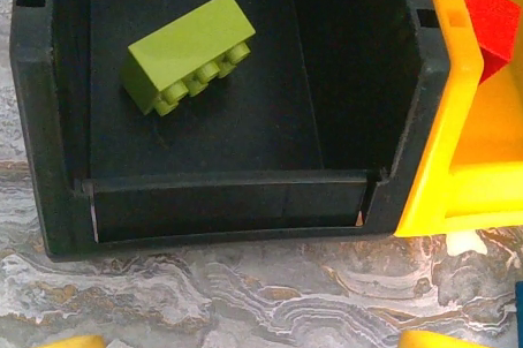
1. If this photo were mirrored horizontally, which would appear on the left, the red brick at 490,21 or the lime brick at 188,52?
the red brick
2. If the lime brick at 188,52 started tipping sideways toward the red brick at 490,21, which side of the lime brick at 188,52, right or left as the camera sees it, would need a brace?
right
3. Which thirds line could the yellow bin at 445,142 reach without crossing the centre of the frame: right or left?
right
